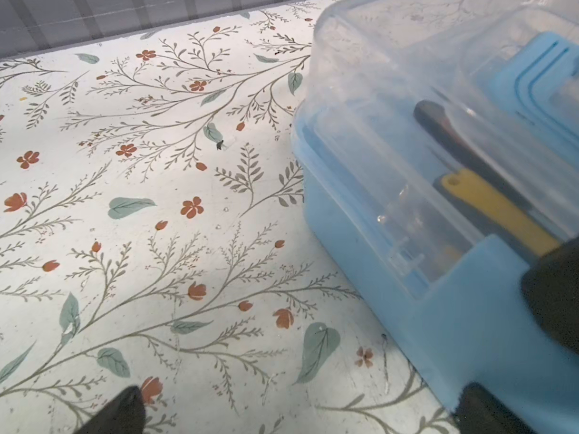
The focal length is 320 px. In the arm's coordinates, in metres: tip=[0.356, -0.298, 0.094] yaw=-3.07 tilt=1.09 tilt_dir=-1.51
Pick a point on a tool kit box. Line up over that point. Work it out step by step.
Tool kit box: at (521, 88)
Spot straight below the gripper: (298, 431)
Offset right in the image ≈ 0.072 m
Offset up in the image ≈ 0.077 m
Image right, in the arm's axes = (cos(yaw), sin(yaw)) = (cos(-3.07), sin(-3.07)) = (-0.997, -0.072)
Image up, in the arm's axes = (-sin(yaw), cos(yaw)) = (0.072, -0.997)
Move = offset right · image right + offset up · image up = 0.072 · (-0.997, -0.072) + 0.077 · (0.072, -0.997) = (-0.066, -0.082) m
New position = tip + move = (0.356, -0.298) + (-0.066, -0.082) = (0.290, -0.380) m
Length of the move = √((-0.066)² + (-0.082)²) = 0.105 m
Lined up before the move (within 0.02 m)? 0.105 ≥ 0.02, so no
